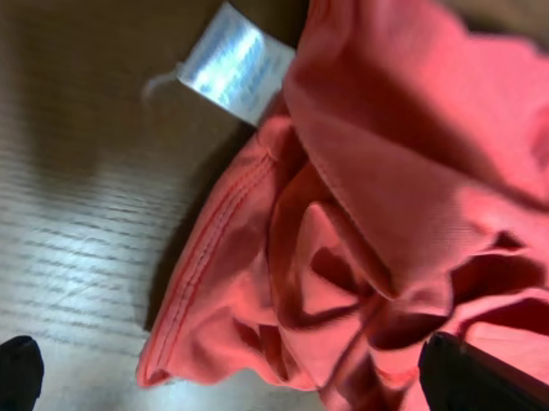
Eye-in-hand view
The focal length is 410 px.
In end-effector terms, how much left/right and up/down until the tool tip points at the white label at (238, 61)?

0.003 m to the right; 0.056 m up

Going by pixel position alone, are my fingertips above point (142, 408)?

yes

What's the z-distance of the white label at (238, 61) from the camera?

~0.157 m

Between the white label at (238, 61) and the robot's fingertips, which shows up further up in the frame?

the white label at (238, 61)

